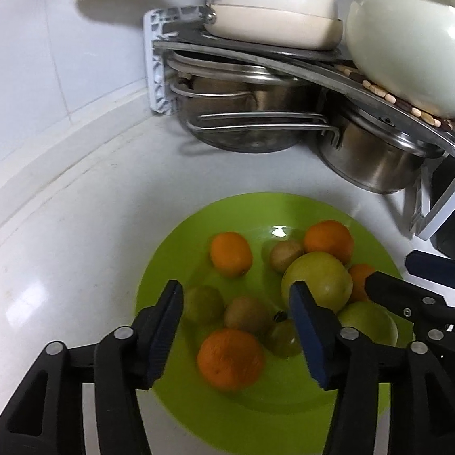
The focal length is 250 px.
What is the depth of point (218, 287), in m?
0.187
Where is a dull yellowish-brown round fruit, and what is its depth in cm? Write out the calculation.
Location: (284, 252)
Endpoints: (271, 266), (297, 241)
Apparent size = √((297 − 271)² + (266 − 241)²) = 36 px
True size ≈ 2.8 cm
Depth = focal length × true size ÷ apparent size = 250 × 2.8 ÷ 36 = 19.4 cm
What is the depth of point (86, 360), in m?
0.064
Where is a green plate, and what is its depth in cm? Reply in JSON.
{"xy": [280, 418], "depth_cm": 12.4}
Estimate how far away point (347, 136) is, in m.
0.250
